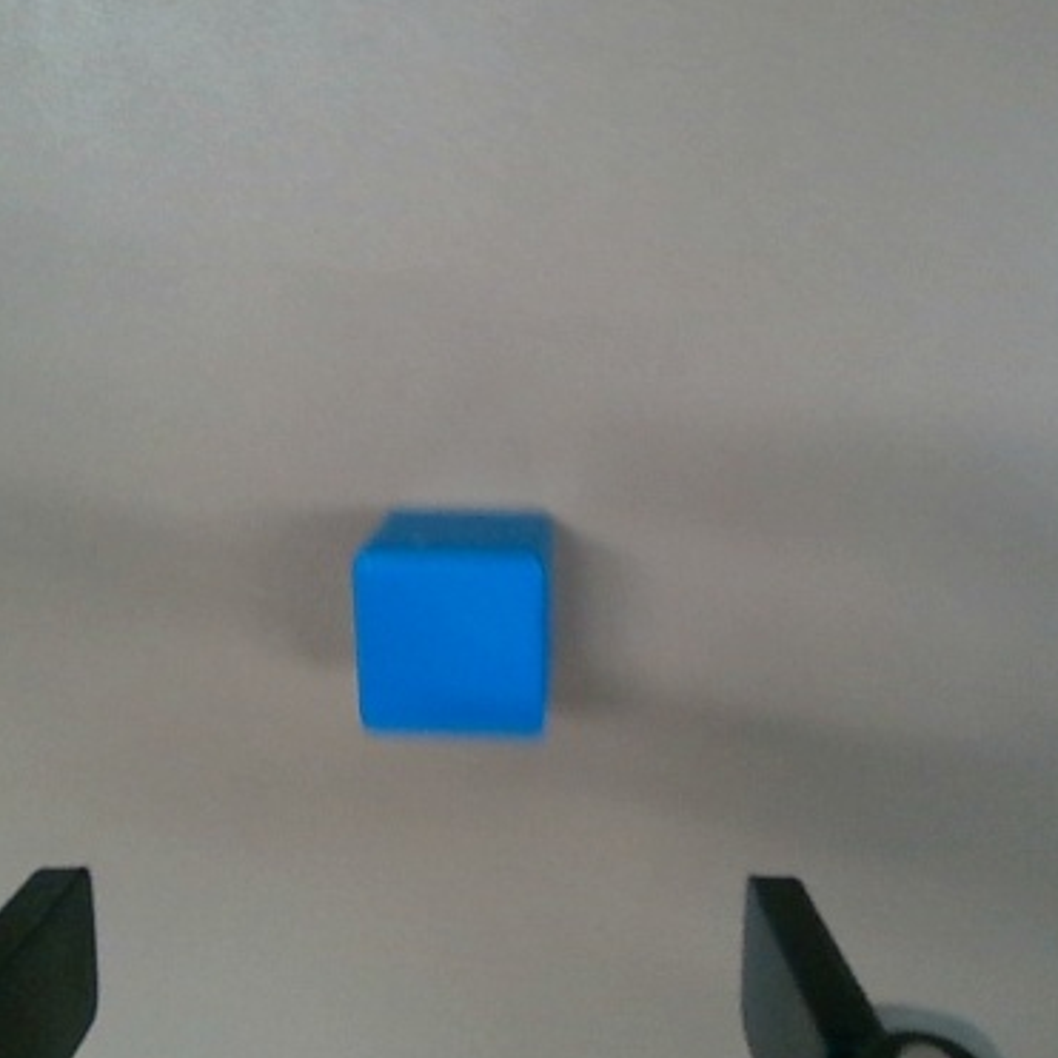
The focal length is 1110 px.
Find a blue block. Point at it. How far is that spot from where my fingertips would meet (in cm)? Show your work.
Where the fingertips would meet: at (430, 902), depth ≈ 16.4 cm
Blue block: at (454, 623), depth ≈ 27.7 cm
Forward = object depth - fingertip depth = 27.7 - 16.4 = 11.3 cm
Right of the fingertips ≈ -0.1 cm
Down from the fingertips ≈ -2.9 cm
Total distance = √(forward² + right² + down²) = √(11.3² + (-0.1)² + (-2.9)²) = 11.7 cm
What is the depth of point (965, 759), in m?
0.334
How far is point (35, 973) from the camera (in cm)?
13.0
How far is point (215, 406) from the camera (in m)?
0.326
